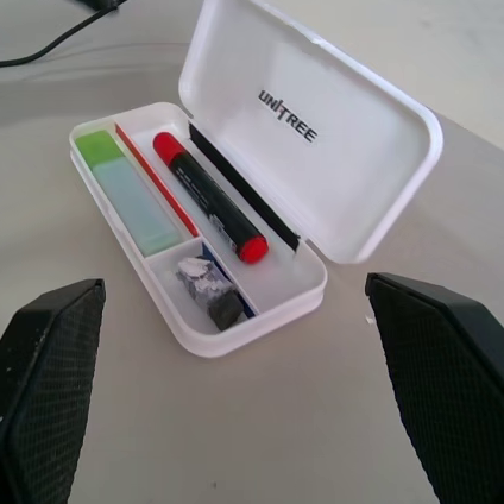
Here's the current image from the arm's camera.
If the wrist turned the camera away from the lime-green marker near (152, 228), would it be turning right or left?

right

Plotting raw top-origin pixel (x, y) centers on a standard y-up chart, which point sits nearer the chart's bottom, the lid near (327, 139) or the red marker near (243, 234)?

the lid

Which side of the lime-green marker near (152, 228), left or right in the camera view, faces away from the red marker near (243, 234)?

left

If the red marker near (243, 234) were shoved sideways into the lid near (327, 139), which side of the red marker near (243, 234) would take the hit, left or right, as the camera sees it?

right

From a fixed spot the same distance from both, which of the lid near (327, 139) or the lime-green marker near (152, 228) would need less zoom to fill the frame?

the lid

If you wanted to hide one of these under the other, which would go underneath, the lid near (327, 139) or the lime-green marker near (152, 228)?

the lime-green marker

